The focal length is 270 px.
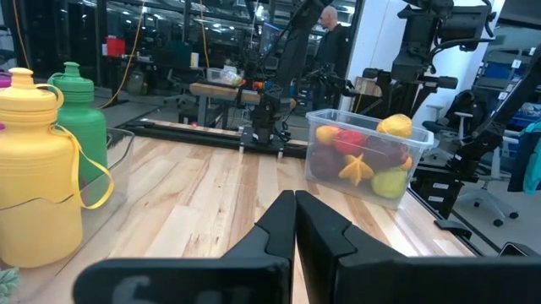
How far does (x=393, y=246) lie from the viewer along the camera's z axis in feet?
1.421

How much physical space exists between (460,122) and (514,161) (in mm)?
1552

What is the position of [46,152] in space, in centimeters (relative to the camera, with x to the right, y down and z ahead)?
(-21.8, -0.2, 26.2)

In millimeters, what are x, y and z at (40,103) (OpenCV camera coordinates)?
(-221, -49, 257)

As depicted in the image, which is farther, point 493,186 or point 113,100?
point 113,100

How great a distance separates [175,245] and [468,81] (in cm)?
427.0

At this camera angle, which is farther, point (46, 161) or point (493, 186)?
point (493, 186)

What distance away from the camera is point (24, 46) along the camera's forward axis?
4074 millimetres

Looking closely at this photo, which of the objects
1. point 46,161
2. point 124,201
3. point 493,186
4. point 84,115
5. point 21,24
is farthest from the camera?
point 21,24

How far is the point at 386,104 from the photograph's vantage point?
28.01 inches

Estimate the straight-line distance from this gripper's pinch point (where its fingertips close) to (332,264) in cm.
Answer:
4.7

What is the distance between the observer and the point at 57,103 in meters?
0.275

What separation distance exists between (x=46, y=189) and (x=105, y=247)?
106mm

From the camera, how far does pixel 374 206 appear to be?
1.835ft

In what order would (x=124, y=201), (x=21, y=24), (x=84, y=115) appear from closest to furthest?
(x=84, y=115) < (x=124, y=201) < (x=21, y=24)

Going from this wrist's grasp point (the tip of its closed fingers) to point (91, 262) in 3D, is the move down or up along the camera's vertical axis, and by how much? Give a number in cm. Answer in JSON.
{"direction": "down", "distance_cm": 10.3}

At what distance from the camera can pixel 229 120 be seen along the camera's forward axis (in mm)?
2832

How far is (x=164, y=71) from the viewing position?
4480 mm

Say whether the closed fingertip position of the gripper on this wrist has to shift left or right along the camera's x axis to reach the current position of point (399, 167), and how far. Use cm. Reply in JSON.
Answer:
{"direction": "right", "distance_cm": 23.7}

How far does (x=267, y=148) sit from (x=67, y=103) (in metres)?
0.476

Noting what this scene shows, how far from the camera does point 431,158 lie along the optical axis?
865 mm

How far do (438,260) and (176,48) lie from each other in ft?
15.299

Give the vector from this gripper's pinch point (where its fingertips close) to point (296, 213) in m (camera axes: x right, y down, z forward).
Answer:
(-0.003, -0.001, -0.024)

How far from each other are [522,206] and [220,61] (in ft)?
13.943

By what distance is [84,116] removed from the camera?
36.0 centimetres

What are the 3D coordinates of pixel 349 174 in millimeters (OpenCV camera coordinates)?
(165, 42, 585)

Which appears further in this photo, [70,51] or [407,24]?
[70,51]
